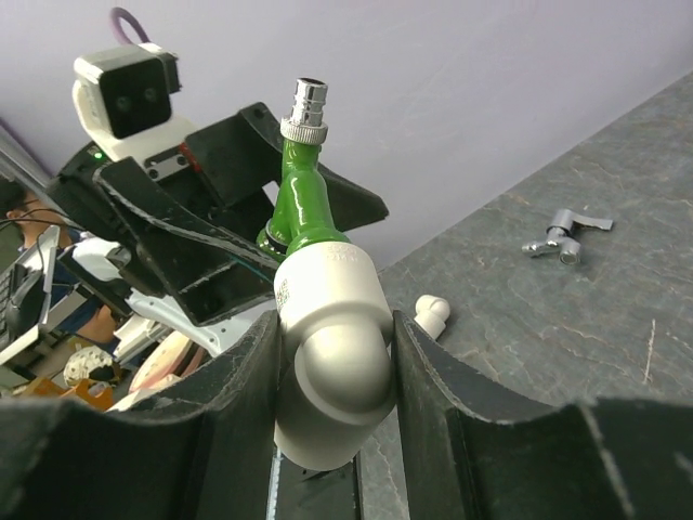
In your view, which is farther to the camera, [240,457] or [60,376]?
[60,376]

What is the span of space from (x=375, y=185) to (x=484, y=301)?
313 millimetres

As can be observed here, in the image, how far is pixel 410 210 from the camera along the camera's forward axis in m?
0.780

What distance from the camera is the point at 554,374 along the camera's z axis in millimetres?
404

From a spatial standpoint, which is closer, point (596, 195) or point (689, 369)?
point (689, 369)

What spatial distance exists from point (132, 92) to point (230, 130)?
0.059 m

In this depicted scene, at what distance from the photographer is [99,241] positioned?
1.559 feet

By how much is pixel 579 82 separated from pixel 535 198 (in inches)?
8.77

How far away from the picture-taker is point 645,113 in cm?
59.6

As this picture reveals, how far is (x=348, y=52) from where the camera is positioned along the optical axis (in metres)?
0.643

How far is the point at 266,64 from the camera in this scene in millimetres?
649

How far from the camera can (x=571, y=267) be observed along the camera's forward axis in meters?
0.486

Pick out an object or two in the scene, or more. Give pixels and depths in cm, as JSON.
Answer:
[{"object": "white elbow fitting", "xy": [330, 325], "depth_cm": 12.8}]

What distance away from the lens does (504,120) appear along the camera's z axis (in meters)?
0.701

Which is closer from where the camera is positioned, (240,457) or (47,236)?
(240,457)

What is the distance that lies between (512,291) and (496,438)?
0.509 meters

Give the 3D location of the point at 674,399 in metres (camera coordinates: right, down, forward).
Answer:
(0.256, 0.107, 0.326)

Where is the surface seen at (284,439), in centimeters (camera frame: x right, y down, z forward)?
(-1.9, 5.5, 13.0)
